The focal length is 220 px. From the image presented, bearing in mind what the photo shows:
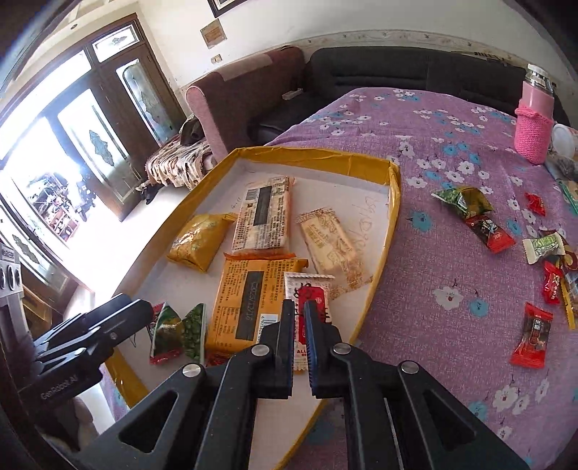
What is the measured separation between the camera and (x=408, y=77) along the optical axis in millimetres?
901

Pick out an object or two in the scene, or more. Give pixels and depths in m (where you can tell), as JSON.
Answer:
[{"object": "pink sleeved bottle", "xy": [535, 119]}, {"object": "white-and-red snack pack", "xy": [309, 289], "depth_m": 0.157}, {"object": "shallow yellow-rimmed cardboard tray", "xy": [394, 203], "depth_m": 0.171}]

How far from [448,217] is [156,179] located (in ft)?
8.86

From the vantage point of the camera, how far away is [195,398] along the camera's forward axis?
5.2 cm

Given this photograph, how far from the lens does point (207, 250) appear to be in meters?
0.22

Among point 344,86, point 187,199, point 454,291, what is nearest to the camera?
point 454,291

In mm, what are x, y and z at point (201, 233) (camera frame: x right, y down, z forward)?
(-97, -17, 217)

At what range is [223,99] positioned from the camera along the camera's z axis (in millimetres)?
998

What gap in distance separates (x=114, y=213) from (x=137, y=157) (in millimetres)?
798

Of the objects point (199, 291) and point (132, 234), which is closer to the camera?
point (199, 291)

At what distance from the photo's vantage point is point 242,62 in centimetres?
98.3

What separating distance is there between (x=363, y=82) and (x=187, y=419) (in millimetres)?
1580

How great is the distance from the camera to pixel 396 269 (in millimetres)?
181

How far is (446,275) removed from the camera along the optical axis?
0.536 feet

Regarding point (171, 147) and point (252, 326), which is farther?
point (171, 147)

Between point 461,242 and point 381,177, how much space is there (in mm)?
112

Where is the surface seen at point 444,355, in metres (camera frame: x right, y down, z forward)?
(0.113, 0.081, 0.126)

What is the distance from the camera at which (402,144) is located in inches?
10.42
